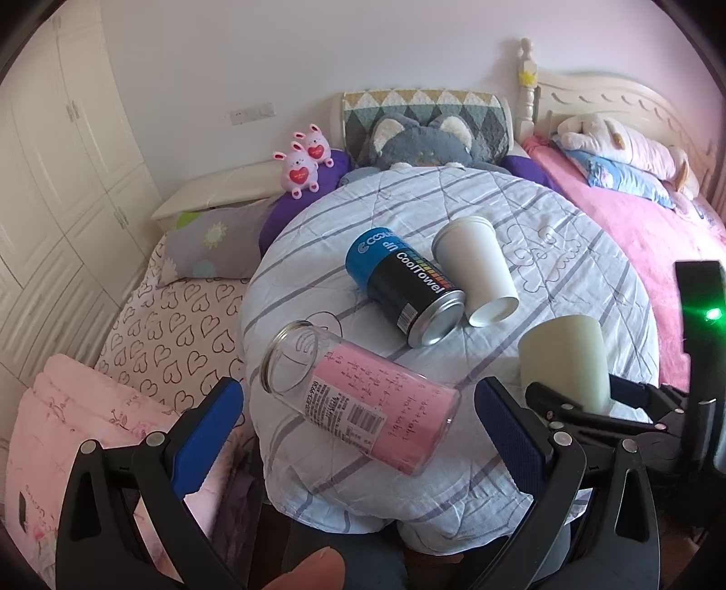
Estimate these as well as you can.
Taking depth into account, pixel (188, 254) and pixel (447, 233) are 110.6 cm apart.
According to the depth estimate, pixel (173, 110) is 109.4 cm from the camera.
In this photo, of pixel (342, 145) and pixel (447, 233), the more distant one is pixel (342, 145).
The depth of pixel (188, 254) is 101.9 cm.
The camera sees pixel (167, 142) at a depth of 126.3 cm.
